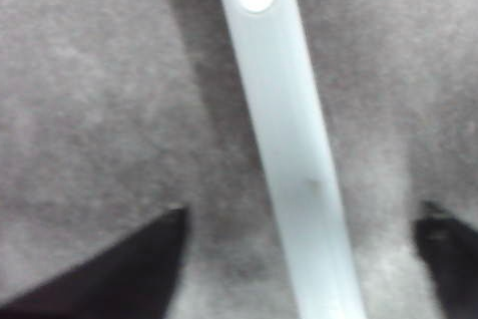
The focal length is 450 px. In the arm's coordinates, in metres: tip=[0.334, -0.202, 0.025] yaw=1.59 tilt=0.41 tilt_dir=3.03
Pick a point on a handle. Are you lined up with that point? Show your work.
Handle: pixel (282, 126)
Spot straight below the gripper: (307, 234)
Offset right in the picture ≈ -0.006 m
Offset up in the picture ≈ 0.029 m
Picture right, in the arm's axes = (cos(yaw), sin(yaw)) = (cos(1.59), sin(1.59)) = (-0.019, 1.000)
Picture up, in the arm's axes = (-sin(yaw), cos(yaw)) = (-1.000, -0.019)
Move = offset right * picture right + offset up * picture up = -0.006 * (-0.019, 1.000) + 0.029 * (-1.000, -0.019) = (-0.029, -0.007) m
Goal = tip + move = (0.334, -0.202) + (-0.029, -0.007) = (0.305, -0.209) m
Distance to move = sqrt((-0.029)^2 + (-0.007)^2) = 0.030 m
Lined up (within 0.02 m)? 0.030 >= 0.02, so no
